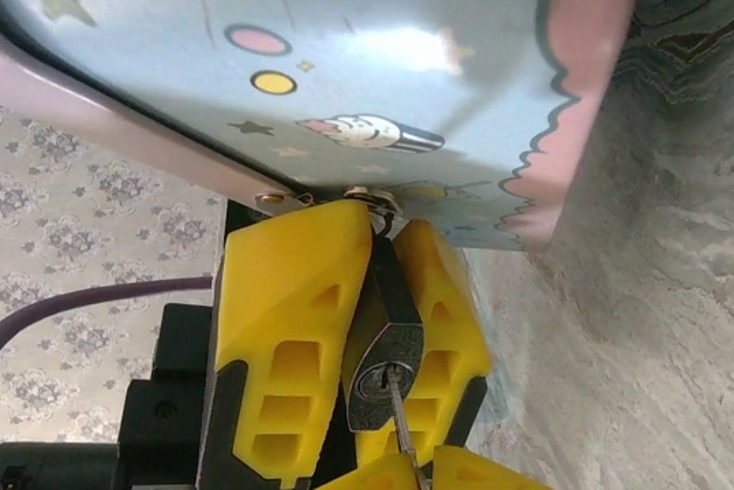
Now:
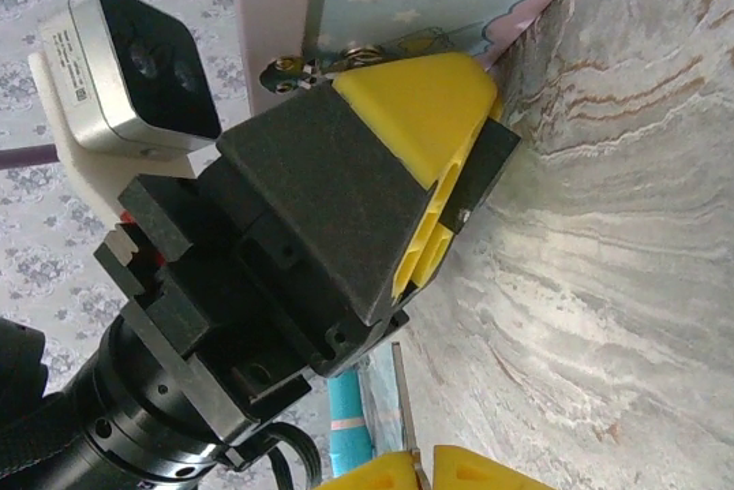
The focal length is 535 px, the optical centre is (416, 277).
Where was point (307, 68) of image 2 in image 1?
moved
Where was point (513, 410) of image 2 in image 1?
out of view
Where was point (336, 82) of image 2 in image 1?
moved
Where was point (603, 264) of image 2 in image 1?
out of view
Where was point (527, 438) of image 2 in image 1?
out of view
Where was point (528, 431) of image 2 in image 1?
out of view
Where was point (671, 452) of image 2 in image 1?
out of view
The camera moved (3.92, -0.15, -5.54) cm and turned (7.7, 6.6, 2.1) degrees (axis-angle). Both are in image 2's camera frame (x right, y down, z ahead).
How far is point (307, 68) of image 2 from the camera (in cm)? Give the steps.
In image 1: it moved, so can't triangulate
Depth by eye ≈ 13.9 cm
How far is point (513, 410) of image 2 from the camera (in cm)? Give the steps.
In image 1: out of view, so can't triangulate
Depth by eye ≈ 18.9 cm
